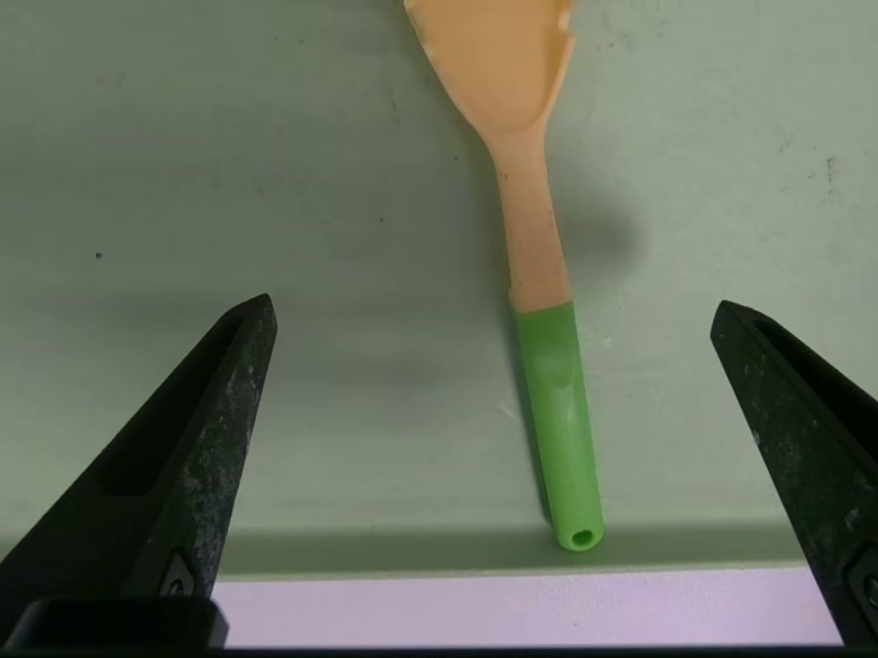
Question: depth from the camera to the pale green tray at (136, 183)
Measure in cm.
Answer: 13.5 cm.

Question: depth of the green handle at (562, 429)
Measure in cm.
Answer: 15.1 cm.

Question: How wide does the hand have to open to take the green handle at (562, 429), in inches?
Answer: 0.6 in.

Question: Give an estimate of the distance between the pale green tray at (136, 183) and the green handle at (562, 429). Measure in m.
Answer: 0.118 m.

